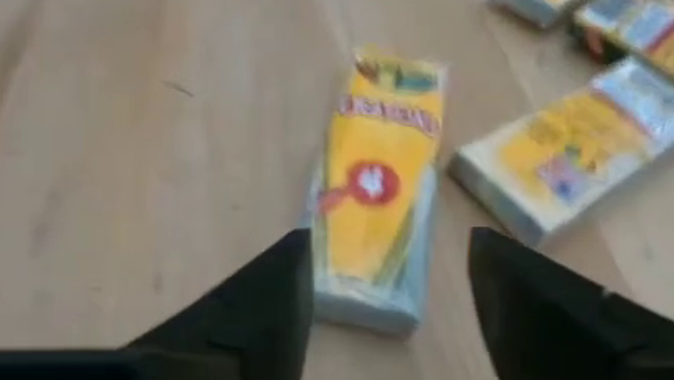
How far does the camera sit from pixel (643,149), in m? No need to be exact. Number only. 0.17
How far from the camera would you say pixel (626,224) is, in m? No need to be exact. Number only. 0.17
Depth reading at pixel (399,204), in m? No need to be exact. Number only. 0.14
Relative to the camera, is pixel (649,132) farther off than pixel (263,372)? Yes
please estimate depth for pixel (225,127)
Use m. No need to be exact. Number only. 0.17
What depth would a depth sensor at the camera report for pixel (44,208), in m? No need to be exact. Number only. 0.15
